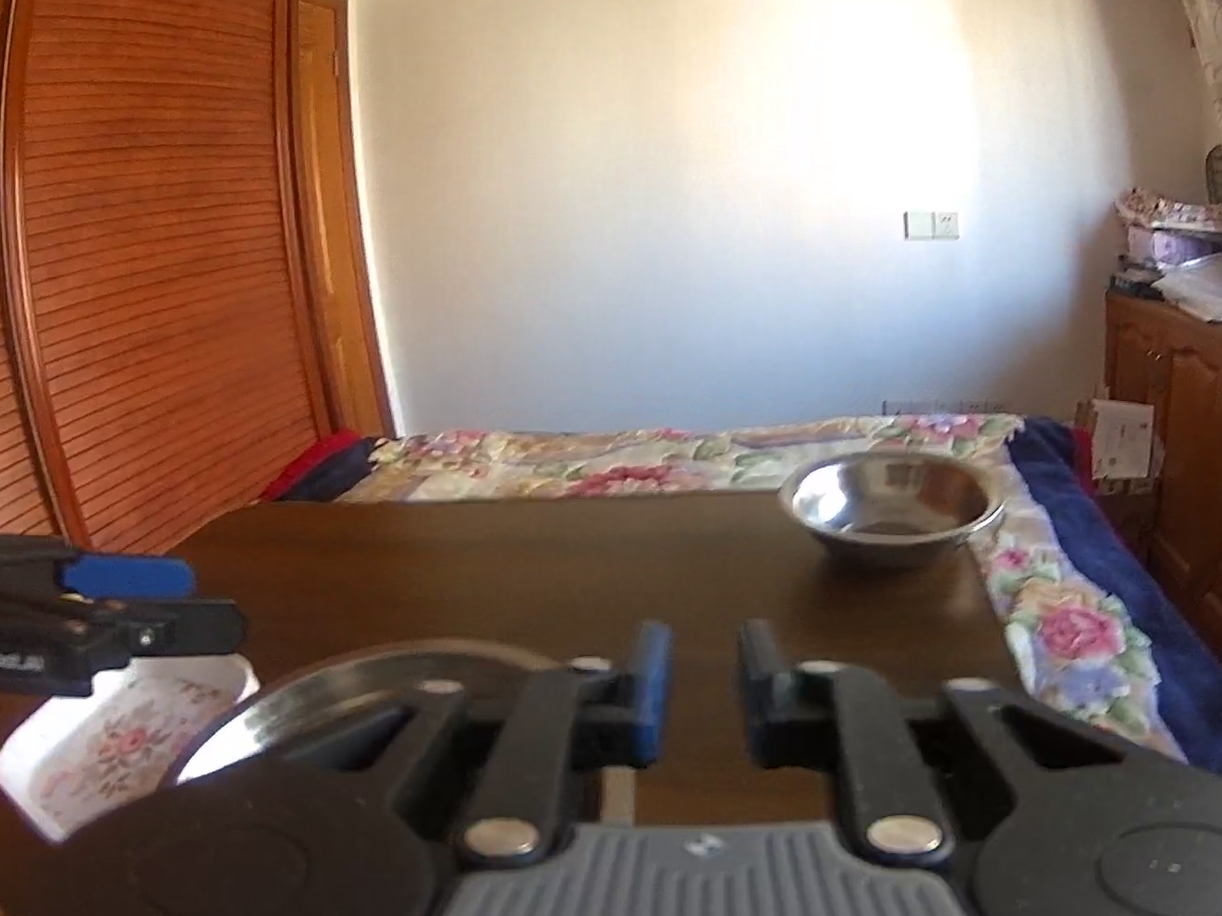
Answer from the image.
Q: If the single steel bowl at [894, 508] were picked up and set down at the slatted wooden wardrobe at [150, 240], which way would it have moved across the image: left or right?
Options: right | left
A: left
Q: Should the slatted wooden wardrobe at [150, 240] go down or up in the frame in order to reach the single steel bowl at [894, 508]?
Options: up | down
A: down
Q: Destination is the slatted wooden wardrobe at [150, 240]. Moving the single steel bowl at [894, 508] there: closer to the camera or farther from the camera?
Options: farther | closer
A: farther
